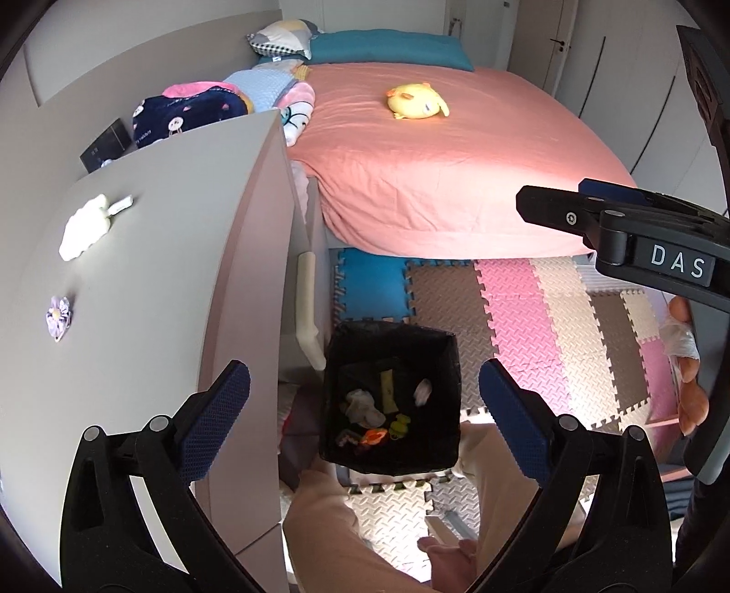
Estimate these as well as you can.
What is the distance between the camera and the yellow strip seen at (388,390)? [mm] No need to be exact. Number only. 821
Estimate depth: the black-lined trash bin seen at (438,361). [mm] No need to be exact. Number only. 744
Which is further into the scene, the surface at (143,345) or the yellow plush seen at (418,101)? yellow plush seen at (418,101)
